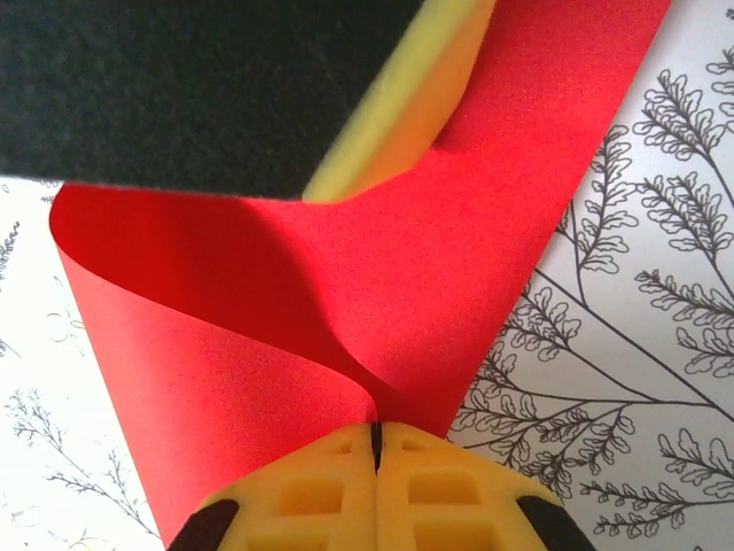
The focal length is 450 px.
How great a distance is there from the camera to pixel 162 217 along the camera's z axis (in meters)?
0.099

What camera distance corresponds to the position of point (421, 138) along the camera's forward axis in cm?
6.8

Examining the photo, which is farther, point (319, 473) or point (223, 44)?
point (319, 473)

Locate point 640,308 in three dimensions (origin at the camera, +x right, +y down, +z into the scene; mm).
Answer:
(49, 6, 80)

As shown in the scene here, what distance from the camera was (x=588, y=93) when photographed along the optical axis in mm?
78

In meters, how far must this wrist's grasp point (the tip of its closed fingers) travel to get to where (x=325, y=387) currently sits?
0.016

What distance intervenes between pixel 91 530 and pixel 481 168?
0.137 meters

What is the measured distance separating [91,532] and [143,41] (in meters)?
0.136

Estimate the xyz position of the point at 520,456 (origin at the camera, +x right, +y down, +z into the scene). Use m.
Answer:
(0.030, 0.036, 0.088)

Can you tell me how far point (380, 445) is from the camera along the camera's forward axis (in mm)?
79

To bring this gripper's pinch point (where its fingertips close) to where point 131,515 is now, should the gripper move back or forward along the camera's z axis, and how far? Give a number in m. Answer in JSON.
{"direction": "forward", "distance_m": 0.023}

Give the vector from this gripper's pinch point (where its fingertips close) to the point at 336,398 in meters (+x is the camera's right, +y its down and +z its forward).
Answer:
(-0.008, -0.010, 0.001)

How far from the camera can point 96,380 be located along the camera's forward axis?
0.117 m

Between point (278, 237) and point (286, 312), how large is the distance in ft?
0.055

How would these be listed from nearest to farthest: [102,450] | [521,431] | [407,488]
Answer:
1. [407,488]
2. [521,431]
3. [102,450]

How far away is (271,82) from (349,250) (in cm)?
5.4

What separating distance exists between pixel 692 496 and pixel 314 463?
0.068 m

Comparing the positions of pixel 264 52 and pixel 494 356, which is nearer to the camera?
pixel 264 52

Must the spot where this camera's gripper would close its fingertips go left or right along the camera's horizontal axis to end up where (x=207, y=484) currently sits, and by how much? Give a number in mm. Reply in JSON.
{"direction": "left", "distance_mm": 37}

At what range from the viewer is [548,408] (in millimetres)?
86

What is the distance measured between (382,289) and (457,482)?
38 mm

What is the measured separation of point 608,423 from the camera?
3.27 inches

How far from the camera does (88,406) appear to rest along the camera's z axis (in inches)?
4.64

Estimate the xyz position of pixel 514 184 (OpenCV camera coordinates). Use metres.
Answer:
(0.027, -0.017, 0.083)

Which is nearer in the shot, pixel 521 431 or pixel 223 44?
pixel 223 44

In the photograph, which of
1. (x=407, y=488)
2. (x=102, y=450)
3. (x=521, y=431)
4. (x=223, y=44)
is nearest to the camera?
(x=223, y=44)

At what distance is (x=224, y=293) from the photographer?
9.9 cm
